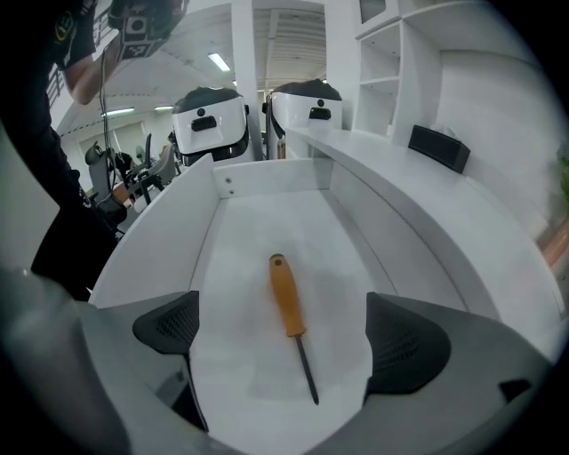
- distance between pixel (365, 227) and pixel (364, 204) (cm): 3.9
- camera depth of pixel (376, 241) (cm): 18.1
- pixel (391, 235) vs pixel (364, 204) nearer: pixel (391, 235)
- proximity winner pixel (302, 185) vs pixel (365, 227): pixel (365, 227)
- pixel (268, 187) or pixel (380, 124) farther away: pixel (380, 124)
